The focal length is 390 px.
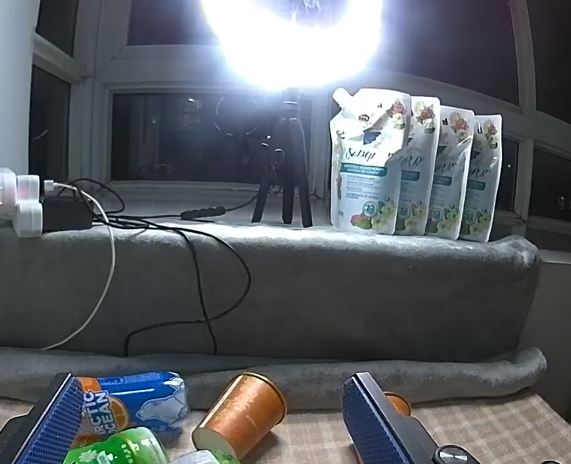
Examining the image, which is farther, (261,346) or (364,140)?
(364,140)

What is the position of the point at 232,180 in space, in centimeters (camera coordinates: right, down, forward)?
(-17.1, -17.0, 126.8)

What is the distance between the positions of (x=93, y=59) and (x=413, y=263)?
3.541ft

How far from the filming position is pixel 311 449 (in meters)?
0.373

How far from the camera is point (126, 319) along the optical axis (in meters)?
0.435

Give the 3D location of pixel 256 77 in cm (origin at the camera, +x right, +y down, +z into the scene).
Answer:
(-3.5, -22.2, 52.8)

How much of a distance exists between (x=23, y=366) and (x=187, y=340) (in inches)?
8.25

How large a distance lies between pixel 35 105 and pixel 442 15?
1419 mm

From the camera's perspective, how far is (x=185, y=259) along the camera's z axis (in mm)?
435

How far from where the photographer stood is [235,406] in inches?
13.66

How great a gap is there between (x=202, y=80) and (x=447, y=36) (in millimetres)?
940

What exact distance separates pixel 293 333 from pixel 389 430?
396 mm

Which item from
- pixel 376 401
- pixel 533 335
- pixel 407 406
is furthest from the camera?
pixel 533 335

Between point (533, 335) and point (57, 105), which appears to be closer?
point (533, 335)

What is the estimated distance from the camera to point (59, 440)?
79mm

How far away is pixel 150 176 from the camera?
1.211 meters

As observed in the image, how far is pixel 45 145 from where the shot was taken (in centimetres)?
94.0

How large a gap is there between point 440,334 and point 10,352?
583mm

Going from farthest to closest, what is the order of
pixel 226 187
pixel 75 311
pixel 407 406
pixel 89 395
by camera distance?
pixel 226 187 > pixel 75 311 > pixel 407 406 > pixel 89 395

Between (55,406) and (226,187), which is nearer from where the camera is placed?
(55,406)

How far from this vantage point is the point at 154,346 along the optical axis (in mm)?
446

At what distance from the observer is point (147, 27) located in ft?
3.504

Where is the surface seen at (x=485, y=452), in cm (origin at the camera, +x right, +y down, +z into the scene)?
(25.2, 24.6, 36.4)
